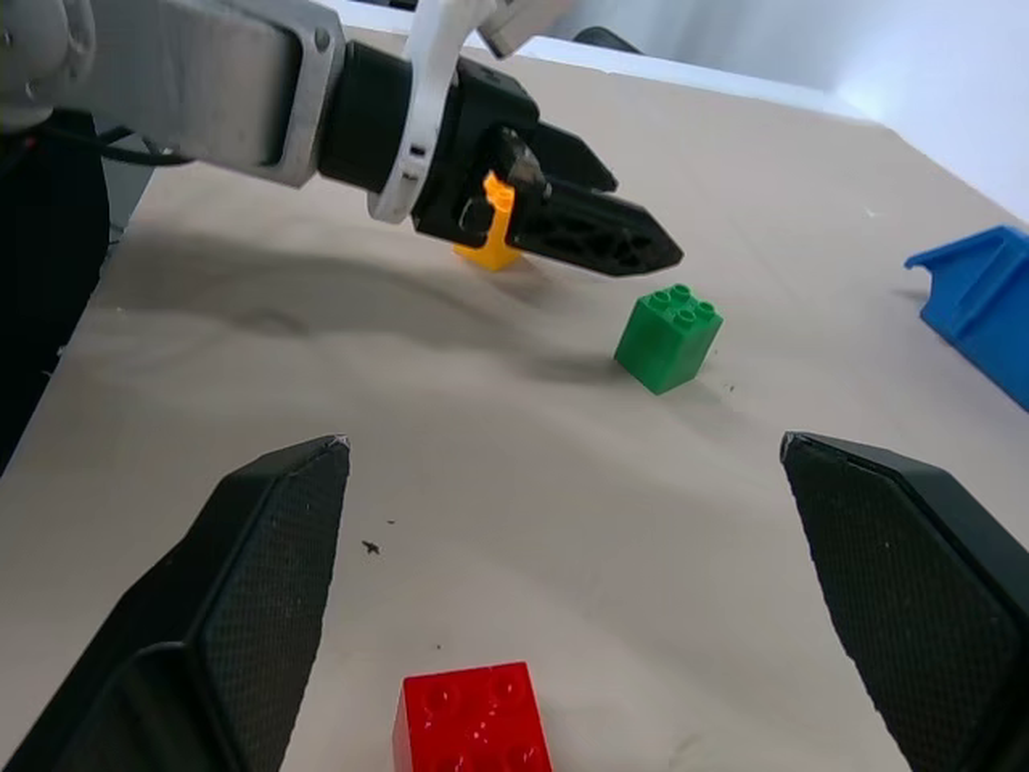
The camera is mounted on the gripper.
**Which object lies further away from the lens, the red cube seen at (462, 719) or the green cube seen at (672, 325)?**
The green cube.

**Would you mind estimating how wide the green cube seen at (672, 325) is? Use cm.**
Roughly 4.0 cm.

